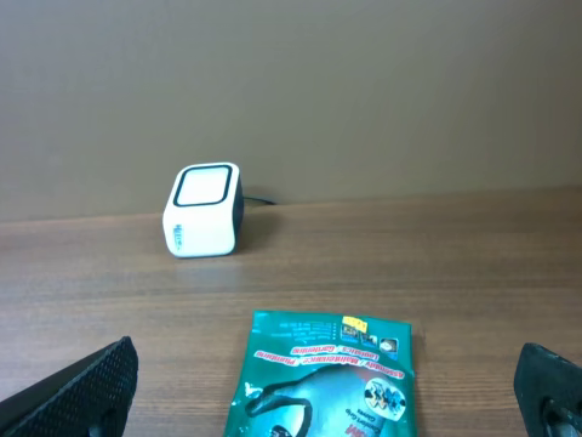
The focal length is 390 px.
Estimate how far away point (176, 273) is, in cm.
48.6
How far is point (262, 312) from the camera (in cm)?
35.2
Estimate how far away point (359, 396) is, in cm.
27.3
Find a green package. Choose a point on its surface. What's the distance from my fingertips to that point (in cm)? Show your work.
Where the fingertips would meet: at (325, 361), depth: about 9.5 cm
Green package: at (325, 384), depth: about 28.1 cm
Forward = object depth - fingertip depth = 28.1 - 9.5 = 18.6 cm
Right of the fingertips: about 0.0 cm
Down from the fingertips: about 8.5 cm
Total distance = sqrt(forward^2 + right^2 + down^2) = sqrt(18.6^2 + 0.0^2 + 8.5^2) = 20.5 cm
